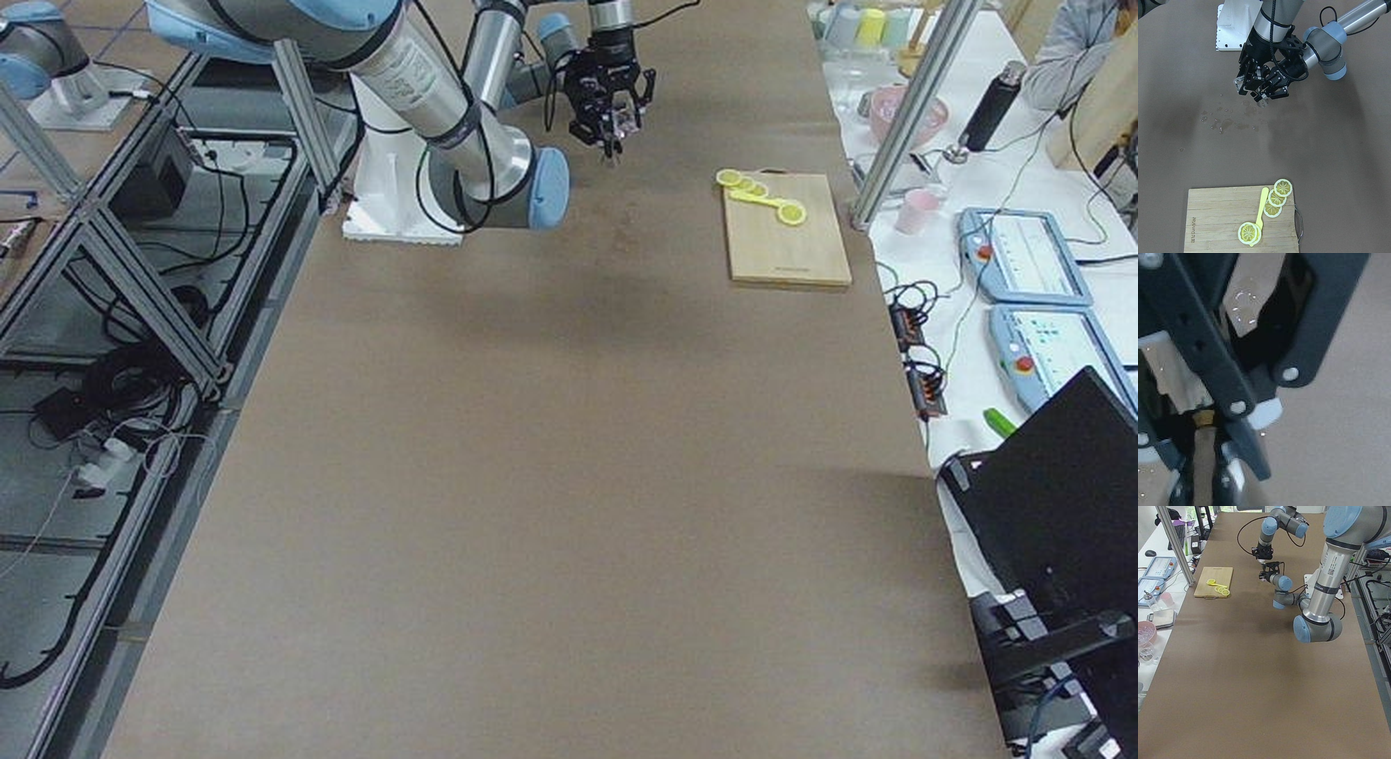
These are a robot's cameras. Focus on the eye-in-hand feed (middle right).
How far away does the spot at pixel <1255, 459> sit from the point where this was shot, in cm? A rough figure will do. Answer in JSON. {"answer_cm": 18}
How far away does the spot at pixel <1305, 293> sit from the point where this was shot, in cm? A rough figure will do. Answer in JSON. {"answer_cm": 14}
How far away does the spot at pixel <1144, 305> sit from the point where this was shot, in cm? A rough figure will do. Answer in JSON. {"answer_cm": 13}
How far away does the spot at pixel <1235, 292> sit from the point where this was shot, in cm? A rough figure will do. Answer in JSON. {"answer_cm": 32}
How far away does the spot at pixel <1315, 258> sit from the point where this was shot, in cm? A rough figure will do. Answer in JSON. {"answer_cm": 13}
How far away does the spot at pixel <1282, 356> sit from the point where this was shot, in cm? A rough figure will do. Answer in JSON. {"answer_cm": 15}
